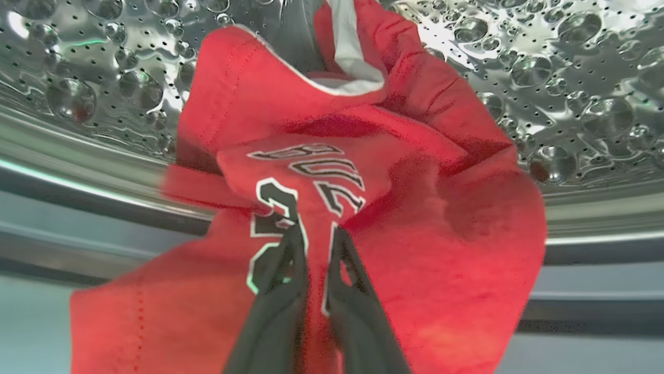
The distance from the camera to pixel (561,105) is 27.7 cm.
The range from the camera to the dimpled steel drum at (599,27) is 26.3 cm.
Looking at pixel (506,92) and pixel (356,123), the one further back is pixel (506,92).
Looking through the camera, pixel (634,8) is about 24.8 cm away.
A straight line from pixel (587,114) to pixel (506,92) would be 5.8 cm long.
